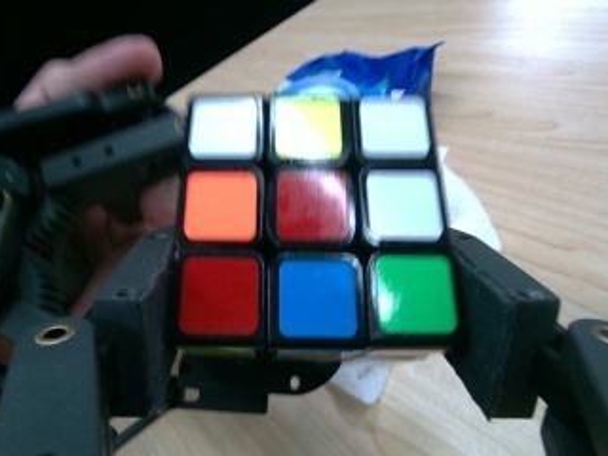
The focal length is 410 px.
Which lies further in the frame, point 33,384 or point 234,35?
point 234,35

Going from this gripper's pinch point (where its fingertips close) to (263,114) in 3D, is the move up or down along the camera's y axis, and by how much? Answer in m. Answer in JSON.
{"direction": "up", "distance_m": 0.029}

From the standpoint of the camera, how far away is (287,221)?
0.078m

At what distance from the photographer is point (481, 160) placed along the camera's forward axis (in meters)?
0.271

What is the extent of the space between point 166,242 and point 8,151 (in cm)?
7.4

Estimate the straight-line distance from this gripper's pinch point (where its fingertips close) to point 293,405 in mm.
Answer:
108

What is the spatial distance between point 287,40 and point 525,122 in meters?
0.344

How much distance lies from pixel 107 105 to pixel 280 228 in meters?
0.081

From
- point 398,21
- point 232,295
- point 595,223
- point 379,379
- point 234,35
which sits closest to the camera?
point 232,295

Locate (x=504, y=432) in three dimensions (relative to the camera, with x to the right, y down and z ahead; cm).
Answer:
(7.5, 7.7, 16.1)

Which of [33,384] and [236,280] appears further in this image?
[236,280]

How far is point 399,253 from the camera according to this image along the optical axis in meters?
0.081

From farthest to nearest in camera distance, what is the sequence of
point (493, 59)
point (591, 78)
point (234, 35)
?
point (234, 35) > point (493, 59) > point (591, 78)

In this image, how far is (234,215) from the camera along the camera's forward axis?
0.079 metres

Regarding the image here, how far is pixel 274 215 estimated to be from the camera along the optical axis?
0.255 ft

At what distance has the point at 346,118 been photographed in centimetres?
8.3

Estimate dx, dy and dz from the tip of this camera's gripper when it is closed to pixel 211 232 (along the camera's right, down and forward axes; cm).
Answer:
(-1.8, -0.6, -3.3)

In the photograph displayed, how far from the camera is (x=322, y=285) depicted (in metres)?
0.077

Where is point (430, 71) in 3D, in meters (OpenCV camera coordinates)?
(0.092, -0.116, 0.312)

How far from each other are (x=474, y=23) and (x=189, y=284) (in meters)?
0.436

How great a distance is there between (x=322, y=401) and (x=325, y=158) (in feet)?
0.464

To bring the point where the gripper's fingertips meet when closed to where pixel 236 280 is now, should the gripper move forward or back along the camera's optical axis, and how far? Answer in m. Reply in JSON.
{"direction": "back", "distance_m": 0.035}

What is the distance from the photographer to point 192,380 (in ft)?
0.289

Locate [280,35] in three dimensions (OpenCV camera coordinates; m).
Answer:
(-0.033, -0.262, 0.559)

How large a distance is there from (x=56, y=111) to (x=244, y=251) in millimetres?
83

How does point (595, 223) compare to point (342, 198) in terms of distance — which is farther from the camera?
point (595, 223)

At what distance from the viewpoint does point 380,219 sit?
8.0 cm
